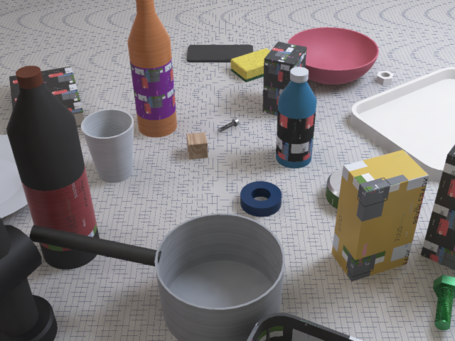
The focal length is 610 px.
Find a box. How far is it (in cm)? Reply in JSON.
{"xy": [377, 214], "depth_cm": 81.6}
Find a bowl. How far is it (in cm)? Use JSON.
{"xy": [336, 54], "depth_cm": 139.1}
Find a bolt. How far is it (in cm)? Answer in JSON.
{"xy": [444, 300], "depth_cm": 82.9}
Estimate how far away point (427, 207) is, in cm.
101.1
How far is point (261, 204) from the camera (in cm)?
99.4
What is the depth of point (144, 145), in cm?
115.4
